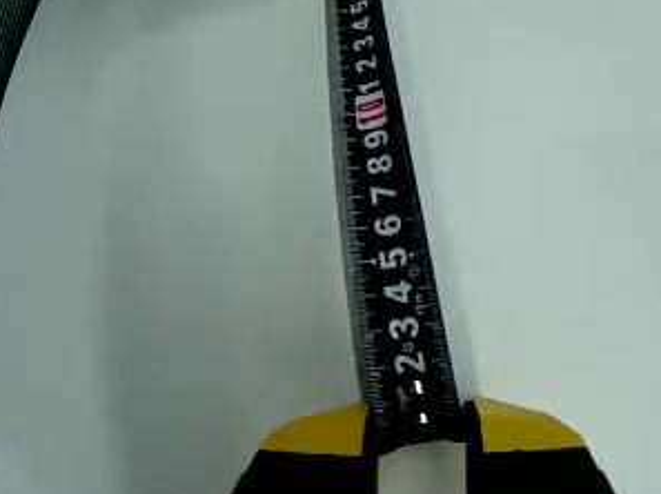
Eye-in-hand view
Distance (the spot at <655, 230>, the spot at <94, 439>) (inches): 8.2
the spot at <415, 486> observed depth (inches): 4.9
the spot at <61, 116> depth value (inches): 7.7
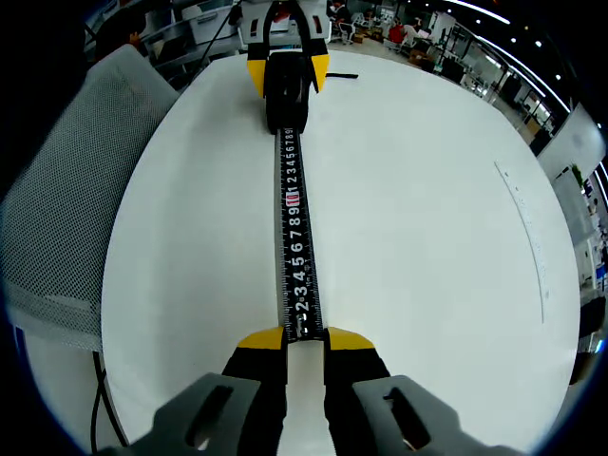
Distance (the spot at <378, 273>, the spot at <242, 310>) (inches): 4.1
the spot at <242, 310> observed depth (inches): 5.1
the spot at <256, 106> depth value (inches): 8.9
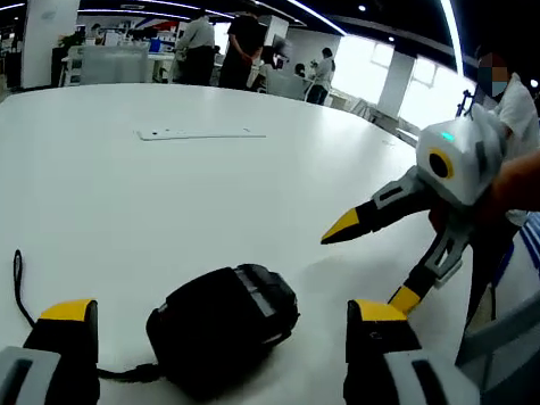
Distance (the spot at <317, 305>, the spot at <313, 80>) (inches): 169.1
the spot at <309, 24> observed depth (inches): 211.9
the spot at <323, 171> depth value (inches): 19.8
